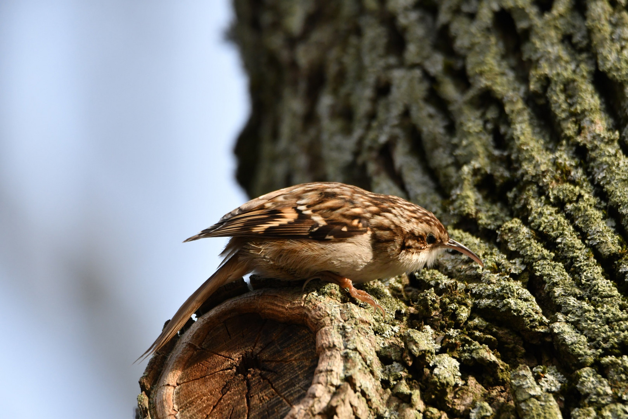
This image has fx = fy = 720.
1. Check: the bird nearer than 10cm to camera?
no
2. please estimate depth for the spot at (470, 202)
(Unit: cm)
25.6
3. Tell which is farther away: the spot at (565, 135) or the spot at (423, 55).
spot at (423, 55)
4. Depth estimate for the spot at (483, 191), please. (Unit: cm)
26.0
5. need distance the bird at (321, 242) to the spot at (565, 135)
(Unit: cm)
9.3
